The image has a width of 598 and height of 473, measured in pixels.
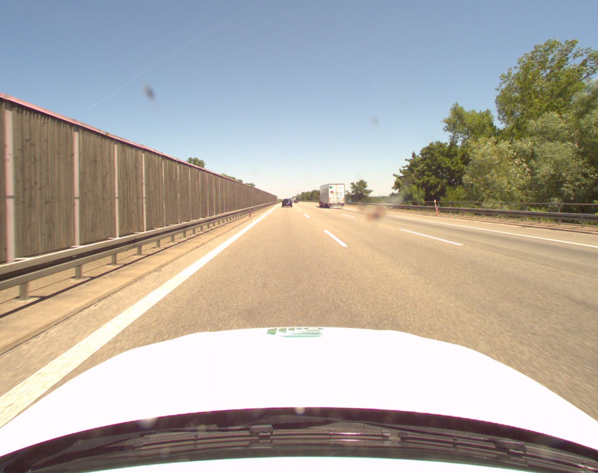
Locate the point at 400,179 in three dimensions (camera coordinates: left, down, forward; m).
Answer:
(-16.23, -9.21, 55.97)

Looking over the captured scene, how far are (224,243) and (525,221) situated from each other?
17.0 meters

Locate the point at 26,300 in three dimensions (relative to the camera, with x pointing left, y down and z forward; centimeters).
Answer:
(393, 90, 506)

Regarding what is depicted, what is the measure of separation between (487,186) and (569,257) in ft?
72.5

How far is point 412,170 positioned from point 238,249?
48.2 metres

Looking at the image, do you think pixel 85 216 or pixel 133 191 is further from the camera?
pixel 133 191

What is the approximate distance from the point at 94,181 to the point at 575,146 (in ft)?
91.2

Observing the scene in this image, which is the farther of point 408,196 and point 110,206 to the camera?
point 408,196

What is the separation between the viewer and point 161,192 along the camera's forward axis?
1378 cm

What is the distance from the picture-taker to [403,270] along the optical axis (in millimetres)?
7470

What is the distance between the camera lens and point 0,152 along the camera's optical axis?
5.88m

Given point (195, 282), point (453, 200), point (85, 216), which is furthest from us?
point (453, 200)

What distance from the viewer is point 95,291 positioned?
18.5ft

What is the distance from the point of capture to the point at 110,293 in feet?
18.8

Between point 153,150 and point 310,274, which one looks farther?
point 153,150

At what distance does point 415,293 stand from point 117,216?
28.5 ft

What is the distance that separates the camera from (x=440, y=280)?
6578 mm

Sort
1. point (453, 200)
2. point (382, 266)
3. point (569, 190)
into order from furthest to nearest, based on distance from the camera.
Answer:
point (453, 200) > point (569, 190) > point (382, 266)

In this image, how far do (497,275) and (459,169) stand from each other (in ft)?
126

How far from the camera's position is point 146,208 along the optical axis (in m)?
12.2

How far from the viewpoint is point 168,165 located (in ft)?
47.6

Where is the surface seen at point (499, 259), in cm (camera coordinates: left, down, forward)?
(-483, 51, 868)

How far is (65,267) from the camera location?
537cm
